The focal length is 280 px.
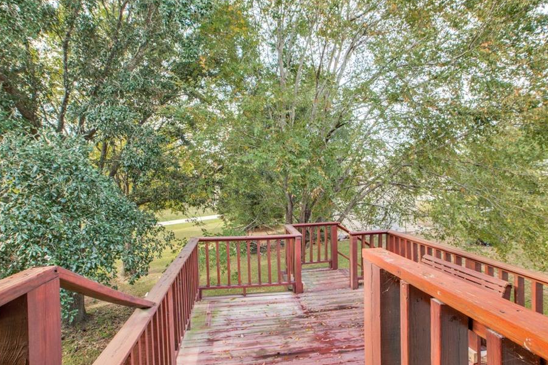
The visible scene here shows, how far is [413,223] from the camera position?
22.1 feet

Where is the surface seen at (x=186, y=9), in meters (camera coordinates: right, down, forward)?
(-1.36, -2.71, 4.40)

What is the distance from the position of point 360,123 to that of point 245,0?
338 centimetres

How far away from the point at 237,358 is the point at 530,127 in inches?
226

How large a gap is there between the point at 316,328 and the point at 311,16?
220 inches

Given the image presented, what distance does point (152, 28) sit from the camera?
4.92 meters

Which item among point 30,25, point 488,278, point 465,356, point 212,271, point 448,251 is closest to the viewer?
point 465,356

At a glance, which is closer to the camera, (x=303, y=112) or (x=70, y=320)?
(x=70, y=320)

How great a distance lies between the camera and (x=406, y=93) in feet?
16.8

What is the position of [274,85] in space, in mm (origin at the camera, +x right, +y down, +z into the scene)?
(27, -1888, 5424)

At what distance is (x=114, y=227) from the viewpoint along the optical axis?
3.97 m

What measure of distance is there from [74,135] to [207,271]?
2.74 metres

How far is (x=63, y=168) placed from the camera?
3.48 metres

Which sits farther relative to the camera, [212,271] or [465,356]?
[212,271]

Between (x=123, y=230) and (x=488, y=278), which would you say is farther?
(x=123, y=230)

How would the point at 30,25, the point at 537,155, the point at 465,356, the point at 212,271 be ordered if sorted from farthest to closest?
the point at 212,271, the point at 537,155, the point at 30,25, the point at 465,356

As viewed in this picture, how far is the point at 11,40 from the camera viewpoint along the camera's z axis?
3.97 meters

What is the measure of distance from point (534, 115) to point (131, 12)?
7.02 metres

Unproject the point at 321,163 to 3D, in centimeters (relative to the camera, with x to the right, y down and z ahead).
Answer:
(90, -36, 524)

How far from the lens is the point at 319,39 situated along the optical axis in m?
5.96

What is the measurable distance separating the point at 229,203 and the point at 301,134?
260 centimetres

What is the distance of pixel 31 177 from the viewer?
3268 millimetres

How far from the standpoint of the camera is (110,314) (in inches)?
277
